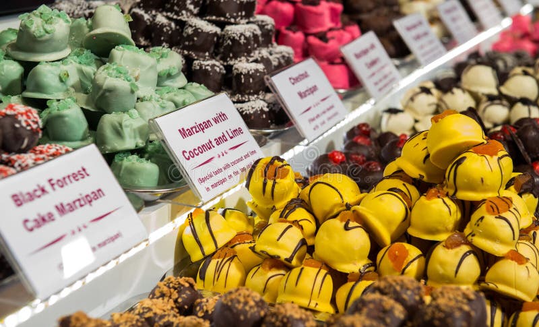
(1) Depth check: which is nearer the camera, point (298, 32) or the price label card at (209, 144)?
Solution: The price label card at (209, 144)
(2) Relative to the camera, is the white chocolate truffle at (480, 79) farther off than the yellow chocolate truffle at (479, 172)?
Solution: Yes
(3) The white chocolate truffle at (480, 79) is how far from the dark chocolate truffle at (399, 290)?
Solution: 41.7cm
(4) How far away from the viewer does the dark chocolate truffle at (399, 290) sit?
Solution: 39.3cm
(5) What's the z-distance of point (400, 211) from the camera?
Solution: 46.6cm
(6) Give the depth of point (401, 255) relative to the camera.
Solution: 44.7cm
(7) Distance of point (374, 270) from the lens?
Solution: 46.3cm
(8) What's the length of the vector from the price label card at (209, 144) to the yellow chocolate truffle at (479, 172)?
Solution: 15.9cm
